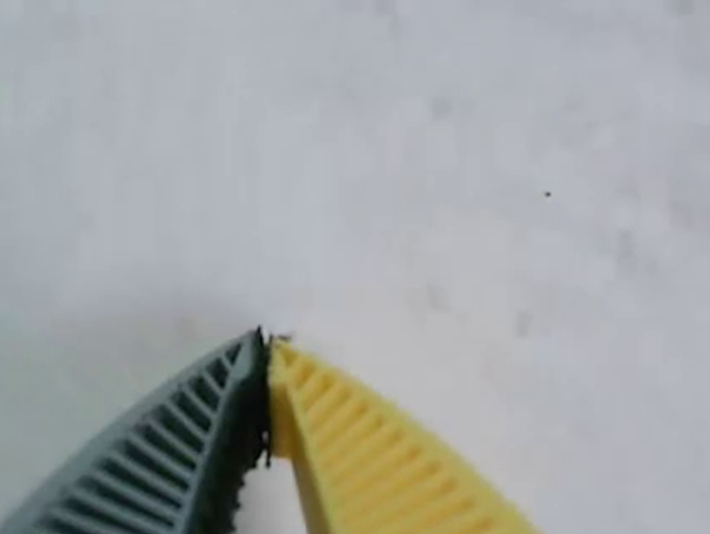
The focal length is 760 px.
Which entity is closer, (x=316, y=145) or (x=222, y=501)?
(x=222, y=501)

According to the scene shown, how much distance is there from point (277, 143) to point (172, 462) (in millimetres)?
74

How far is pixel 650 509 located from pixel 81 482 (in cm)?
10.2

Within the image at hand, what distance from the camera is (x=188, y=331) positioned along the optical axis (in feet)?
0.489

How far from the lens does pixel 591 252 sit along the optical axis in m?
0.150

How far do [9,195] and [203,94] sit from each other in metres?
0.045

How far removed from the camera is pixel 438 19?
155 mm

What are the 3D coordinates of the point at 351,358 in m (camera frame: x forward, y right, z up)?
(0.148, -0.001, -0.018)

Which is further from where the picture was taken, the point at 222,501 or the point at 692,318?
the point at 692,318

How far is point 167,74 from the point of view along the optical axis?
0.155m

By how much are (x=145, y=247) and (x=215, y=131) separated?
0.091ft

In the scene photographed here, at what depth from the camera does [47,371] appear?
149mm

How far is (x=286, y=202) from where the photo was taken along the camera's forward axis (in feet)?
0.498

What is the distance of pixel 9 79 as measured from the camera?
0.512 feet

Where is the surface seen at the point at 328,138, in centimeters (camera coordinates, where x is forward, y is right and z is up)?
(15.3, -0.5, 2.6)

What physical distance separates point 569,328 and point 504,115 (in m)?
0.044

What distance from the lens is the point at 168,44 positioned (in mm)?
156

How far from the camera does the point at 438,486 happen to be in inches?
3.91

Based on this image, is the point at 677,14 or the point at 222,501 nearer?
the point at 222,501

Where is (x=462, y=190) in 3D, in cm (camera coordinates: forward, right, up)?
(15.2, 2.1, 1.5)
